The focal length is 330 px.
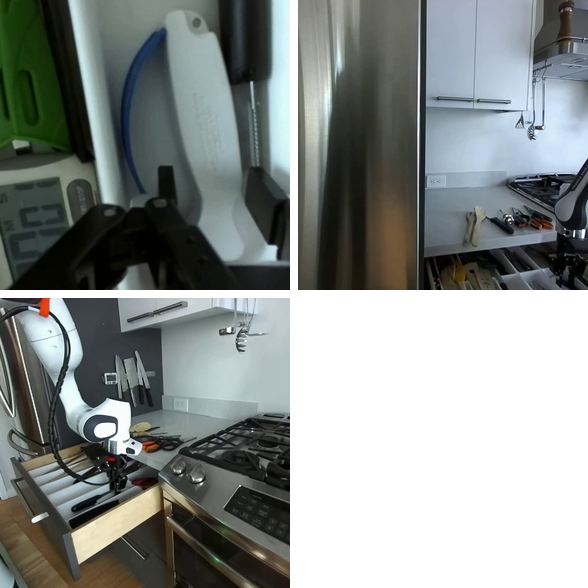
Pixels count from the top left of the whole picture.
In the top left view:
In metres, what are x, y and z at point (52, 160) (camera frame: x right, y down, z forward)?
(-0.046, 0.008, 0.165)

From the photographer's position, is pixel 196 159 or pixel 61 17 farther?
pixel 196 159

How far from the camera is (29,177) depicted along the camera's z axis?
6.44 inches

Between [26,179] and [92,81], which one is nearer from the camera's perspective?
[92,81]

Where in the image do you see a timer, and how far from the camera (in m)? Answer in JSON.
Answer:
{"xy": [34, 214], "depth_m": 0.169}

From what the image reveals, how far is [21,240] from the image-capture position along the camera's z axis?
171 mm

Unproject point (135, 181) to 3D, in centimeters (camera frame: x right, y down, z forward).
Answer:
(-0.5, 2.0, 18.0)

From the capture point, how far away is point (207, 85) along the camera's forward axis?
16.0 cm

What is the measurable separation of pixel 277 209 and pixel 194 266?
0.062 m

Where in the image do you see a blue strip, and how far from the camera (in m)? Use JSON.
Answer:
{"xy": [128, 110], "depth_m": 0.166}

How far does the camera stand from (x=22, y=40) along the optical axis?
6.05 inches

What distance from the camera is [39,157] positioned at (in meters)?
0.168

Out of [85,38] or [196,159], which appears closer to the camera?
[85,38]

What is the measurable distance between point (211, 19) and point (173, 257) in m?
0.126

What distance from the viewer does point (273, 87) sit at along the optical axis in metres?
0.162

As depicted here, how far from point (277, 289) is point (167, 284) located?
31 mm

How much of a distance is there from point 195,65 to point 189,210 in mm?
82

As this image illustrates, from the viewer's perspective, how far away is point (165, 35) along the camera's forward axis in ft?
0.520

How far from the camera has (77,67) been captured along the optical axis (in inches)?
5.84
